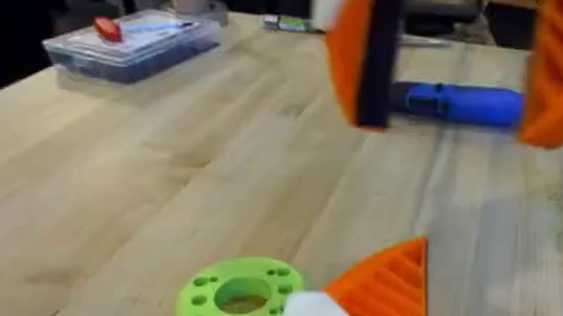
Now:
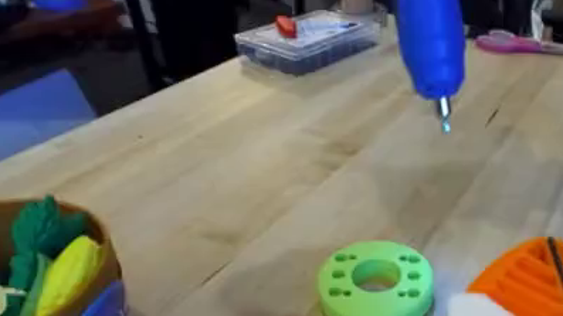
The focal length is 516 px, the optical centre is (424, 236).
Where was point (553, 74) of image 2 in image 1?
[407, 65]
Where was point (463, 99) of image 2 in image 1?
[318, 97]
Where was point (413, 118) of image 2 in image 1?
[268, 120]
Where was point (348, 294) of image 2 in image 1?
out of view
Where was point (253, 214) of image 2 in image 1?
[88, 246]
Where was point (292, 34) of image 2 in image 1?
[117, 38]
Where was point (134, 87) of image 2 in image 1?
out of view
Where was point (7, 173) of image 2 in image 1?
out of view
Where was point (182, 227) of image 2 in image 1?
out of view
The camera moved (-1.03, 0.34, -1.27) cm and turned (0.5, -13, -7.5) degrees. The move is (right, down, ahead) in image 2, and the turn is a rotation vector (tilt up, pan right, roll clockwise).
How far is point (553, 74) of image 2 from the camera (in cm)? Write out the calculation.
In image 1: (407, 65)
Lens distortion: small
Corrected for the turn = (407, 65) rotated by (-0.5, 13, 7.5) degrees = (548, 73)
Shift in x = 548 - 553 = -5 px, too small to triangulate
Depth by eye ~ 80.4 cm
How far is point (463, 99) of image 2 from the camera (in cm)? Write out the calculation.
In image 1: (318, 97)
Lens distortion: small
Corrected for the turn = (318, 97) rotated by (-0.5, 13, 7.5) degrees = (455, 99)
Shift in x = 455 - 463 = -8 px, too small to triangulate
Depth by eye ~ 70.9 cm
